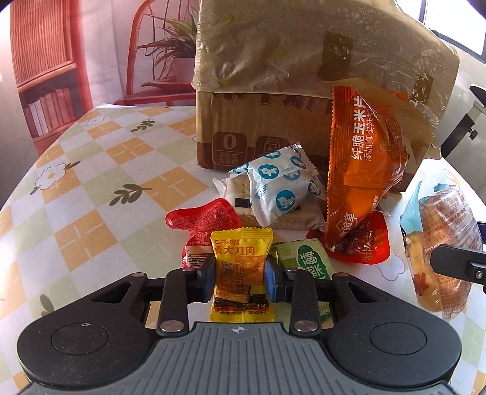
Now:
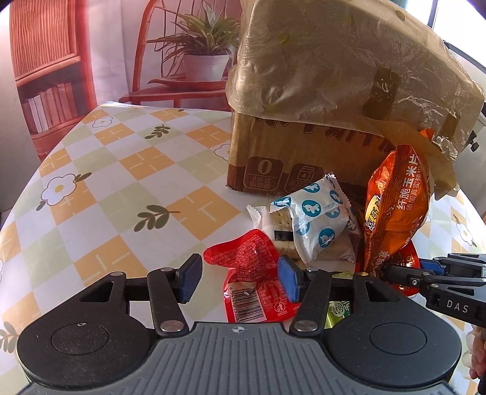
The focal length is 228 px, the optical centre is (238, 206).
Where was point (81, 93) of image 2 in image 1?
[78, 97]
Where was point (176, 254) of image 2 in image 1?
[143, 224]
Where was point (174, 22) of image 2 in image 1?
[163, 28]
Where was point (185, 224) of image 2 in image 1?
[155, 199]
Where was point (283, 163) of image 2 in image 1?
[246, 137]
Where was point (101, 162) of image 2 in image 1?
[89, 153]
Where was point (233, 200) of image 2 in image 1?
[203, 177]
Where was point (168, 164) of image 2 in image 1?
[147, 151]
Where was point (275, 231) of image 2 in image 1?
[237, 199]
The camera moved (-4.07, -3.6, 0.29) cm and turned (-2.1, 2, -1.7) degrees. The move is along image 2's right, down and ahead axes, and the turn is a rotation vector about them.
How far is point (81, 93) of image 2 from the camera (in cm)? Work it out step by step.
Match in image 1: (78, 97)
Lens distortion: too large to triangulate
Estimated depth: about 40.3 cm
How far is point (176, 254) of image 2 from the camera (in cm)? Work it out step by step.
Match in image 1: (143, 224)
Lens distortion: too large to triangulate
Estimated depth: about 19.1 cm
